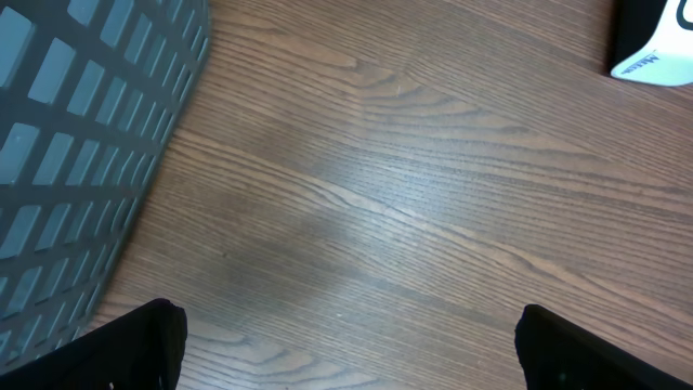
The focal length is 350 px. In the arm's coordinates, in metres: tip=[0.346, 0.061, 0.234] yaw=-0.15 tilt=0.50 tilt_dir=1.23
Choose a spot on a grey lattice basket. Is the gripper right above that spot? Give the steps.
Grey lattice basket: pixel (104, 57)
Where the gripper would land: (320, 239)
Error right in the picture ≈ -0.110 m
Error up in the picture ≈ 0.102 m
Picture right, in the arm's axes = (cos(yaw), sin(yaw)) = (cos(-0.15), sin(-0.15)) = (0.989, -0.149)
Picture up, in the arm's axes = (-sin(yaw), cos(yaw)) = (0.149, 0.989)
Move = error right × picture right + error up × picture up = -0.110 × (0.989, -0.149) + 0.102 × (0.149, 0.989) = (-0.094, 0.117) m
New position = tip + move = (0.346, 0.061) + (-0.094, 0.117) = (0.252, 0.178) m
Length of the move = √((-0.094)² + 0.117²) = 0.150 m
Lined up (within 0.02 m)? 0.150 ≥ 0.02, so no
